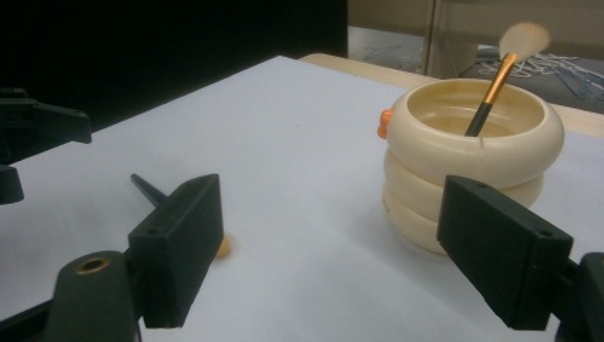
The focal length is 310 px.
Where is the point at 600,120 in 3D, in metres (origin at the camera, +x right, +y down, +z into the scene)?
(0.360, -0.061, 0.371)

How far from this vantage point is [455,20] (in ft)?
4.978

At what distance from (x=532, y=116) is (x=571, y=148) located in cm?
15.9

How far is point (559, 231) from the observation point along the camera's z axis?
0.215ft

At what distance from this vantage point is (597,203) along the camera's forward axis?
24.8cm

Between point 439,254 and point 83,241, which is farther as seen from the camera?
point 83,241

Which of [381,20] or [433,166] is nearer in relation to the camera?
[433,166]

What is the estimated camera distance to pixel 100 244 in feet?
0.917

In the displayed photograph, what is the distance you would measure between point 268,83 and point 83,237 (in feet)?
1.132

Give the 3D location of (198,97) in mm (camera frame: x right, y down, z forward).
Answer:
(-169, -120, 508)

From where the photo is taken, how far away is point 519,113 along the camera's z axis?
0.690ft

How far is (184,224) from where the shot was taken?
72 millimetres

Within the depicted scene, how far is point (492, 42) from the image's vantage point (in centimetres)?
146.9

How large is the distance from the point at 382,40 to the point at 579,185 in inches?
106.51

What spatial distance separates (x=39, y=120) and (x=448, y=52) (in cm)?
188.9

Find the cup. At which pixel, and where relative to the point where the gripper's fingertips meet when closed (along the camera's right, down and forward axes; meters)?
(472, 163), offset (0.084, -0.011, 0.055)

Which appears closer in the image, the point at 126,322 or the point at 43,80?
the point at 126,322

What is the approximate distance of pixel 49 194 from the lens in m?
0.350
